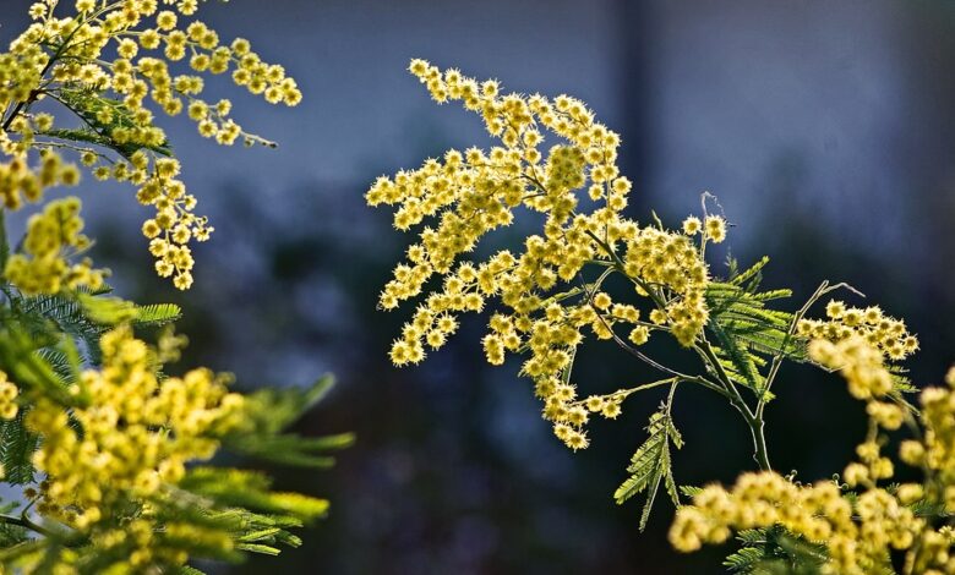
Prompt: Which is farther away in this picture, the green leaflet seen at (277, 420) or the green fern-like leaf seen at (653, 465)?
Response: the green fern-like leaf

Prompt: Quick one: depth of the yellow flower cluster seen at (546, 255)?
Response: about 20.8 inches

Prompt: Estimate the distance between the camera and pixel (101, 447).
Response: about 15.4 inches

Prompt: I want the one farther from the camera, pixel (102, 456) or pixel (765, 330).
Response: pixel (765, 330)

Prompt: Let me know the depth of pixel (501, 122).
Response: about 21.8 inches

Prompt: How far apart are the yellow flower cluster seen at (546, 255) and pixel (765, 330) in real space, point to point?
Response: about 3.0 inches

Prompt: Can you measure the green leaflet seen at (277, 420) to the green fern-like leaf seen at (653, 465)?
Response: about 7.6 inches

